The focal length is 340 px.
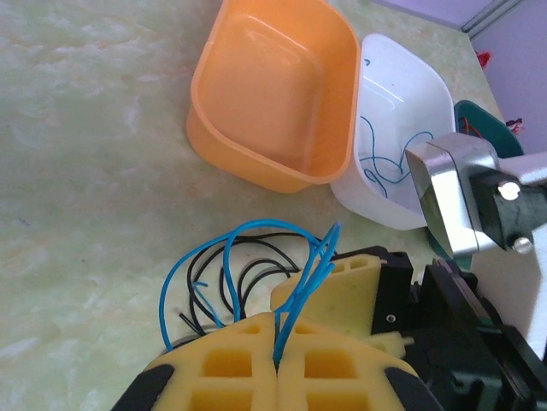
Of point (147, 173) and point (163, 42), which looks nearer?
point (147, 173)

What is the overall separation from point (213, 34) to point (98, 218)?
0.613ft

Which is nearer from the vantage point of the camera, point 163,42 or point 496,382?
point 496,382

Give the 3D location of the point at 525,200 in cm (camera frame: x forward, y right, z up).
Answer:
(10.8, 8.2, 0.1)

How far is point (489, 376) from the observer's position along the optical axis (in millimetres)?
102

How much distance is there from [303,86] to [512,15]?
59.9cm

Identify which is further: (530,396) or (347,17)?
(347,17)

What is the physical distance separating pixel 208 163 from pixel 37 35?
18.3 centimetres

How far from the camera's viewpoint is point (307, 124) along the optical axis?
0.404m

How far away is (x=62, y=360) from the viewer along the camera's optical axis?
0.753 feet

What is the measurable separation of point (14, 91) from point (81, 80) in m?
0.051

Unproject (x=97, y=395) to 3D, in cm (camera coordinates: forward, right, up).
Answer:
(23.3, -12.3, -13.3)

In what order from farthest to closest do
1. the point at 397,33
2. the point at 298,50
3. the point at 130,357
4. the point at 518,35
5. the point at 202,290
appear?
1. the point at 518,35
2. the point at 397,33
3. the point at 298,50
4. the point at 202,290
5. the point at 130,357

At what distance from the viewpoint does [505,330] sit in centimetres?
12.3

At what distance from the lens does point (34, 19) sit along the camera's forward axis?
0.964 feet

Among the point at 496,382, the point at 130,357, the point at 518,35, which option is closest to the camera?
the point at 496,382

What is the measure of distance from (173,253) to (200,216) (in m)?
0.042

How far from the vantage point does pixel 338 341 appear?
2.76 inches

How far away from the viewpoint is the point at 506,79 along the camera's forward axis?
2.382ft

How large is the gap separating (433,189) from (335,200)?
10.68 inches

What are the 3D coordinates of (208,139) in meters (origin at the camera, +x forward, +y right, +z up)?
(0.284, -0.055, 0.055)

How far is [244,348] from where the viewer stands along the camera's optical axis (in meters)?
0.067

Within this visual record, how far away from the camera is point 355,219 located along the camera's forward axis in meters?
0.398
